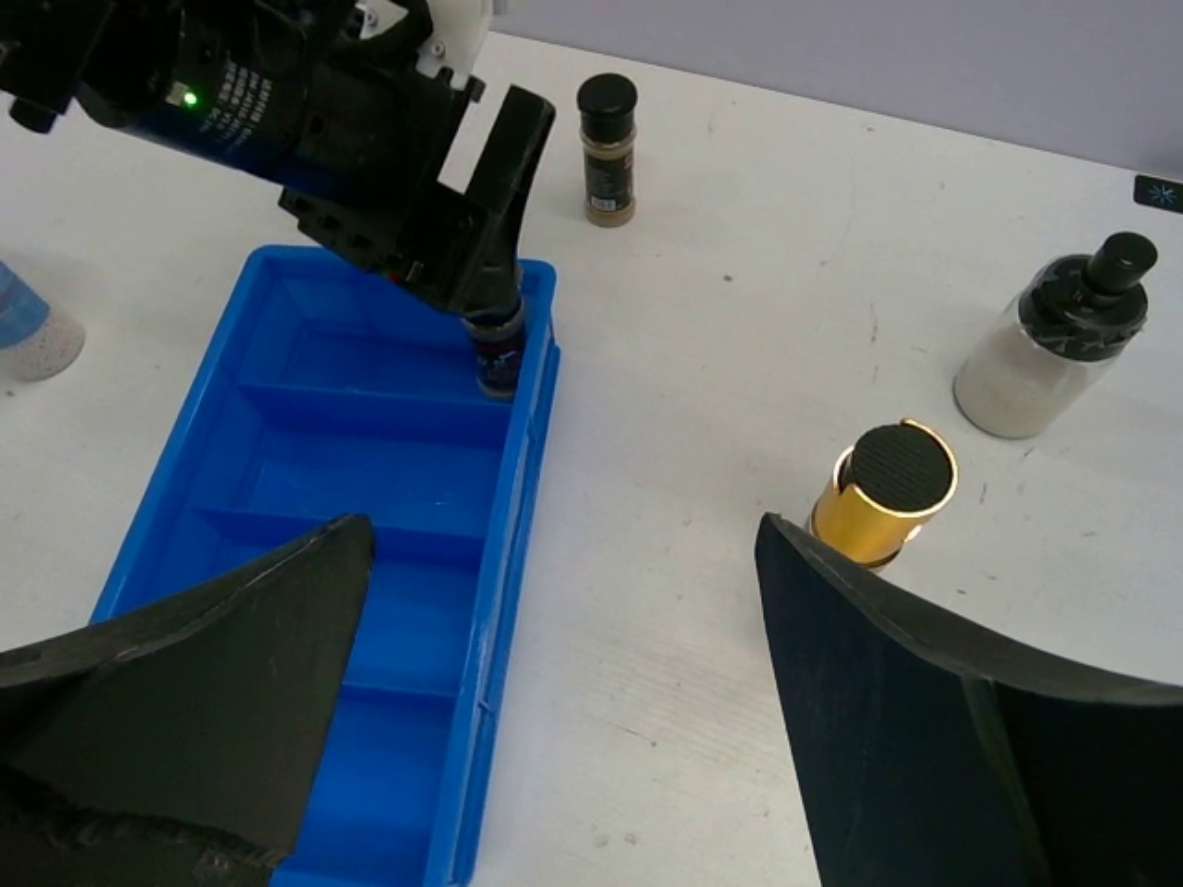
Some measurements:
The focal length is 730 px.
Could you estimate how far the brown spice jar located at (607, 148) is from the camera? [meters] 0.510 meters
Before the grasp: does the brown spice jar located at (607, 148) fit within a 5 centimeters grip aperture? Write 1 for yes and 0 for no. 1
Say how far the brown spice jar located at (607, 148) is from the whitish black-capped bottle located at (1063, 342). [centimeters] 31.5 centimeters
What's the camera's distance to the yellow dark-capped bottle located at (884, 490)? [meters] 0.273 meters
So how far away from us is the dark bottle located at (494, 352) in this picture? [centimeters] 44.7 centimeters
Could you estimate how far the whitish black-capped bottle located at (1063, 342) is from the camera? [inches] 15.3 inches
